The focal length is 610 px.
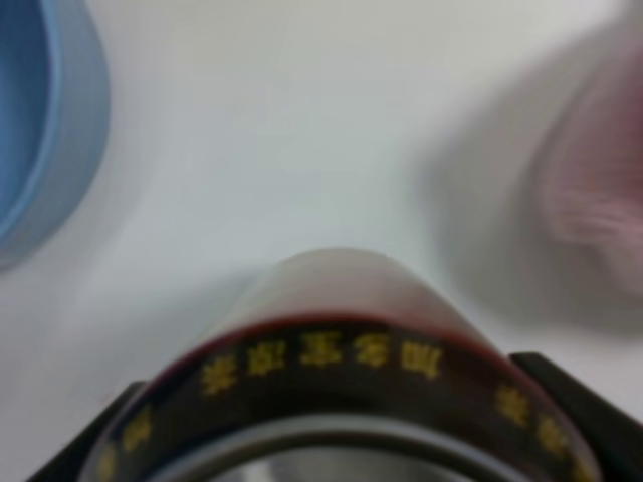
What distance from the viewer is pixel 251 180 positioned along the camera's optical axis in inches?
7.53

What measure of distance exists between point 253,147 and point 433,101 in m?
0.057

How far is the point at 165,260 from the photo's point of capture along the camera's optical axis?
0.637ft

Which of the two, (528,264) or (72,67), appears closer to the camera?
(72,67)

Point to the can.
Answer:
(332,332)

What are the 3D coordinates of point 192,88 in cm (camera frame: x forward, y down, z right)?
(18.8, -4.8, -4.1)

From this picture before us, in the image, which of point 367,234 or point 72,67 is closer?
point 72,67

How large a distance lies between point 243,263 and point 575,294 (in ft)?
0.345

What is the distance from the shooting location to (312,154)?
0.190m

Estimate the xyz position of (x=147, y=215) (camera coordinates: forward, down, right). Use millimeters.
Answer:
(193, -9, -57)

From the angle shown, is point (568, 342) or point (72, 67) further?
point (568, 342)

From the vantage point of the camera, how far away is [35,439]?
0.199 m

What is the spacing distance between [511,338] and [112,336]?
0.419ft

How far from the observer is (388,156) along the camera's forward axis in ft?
0.622

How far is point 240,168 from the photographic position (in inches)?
7.52

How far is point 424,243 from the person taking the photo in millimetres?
192

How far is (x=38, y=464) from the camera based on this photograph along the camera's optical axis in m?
0.200

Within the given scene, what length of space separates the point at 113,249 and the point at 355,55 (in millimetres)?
97
